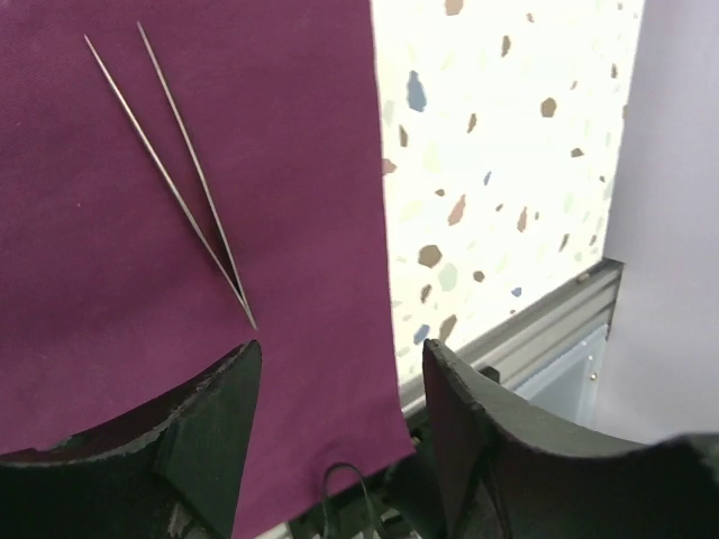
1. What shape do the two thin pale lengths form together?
They form a narrow V shape.
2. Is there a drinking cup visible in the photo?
No, there is not.
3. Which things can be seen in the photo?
The photo shows a maroon cloth, two slender metallic-looking lengths, a cream speckled surface, dark gripper fingers and a dark cable.
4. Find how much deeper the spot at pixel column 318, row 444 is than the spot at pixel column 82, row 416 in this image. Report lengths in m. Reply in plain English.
I'd say 0.092 m.
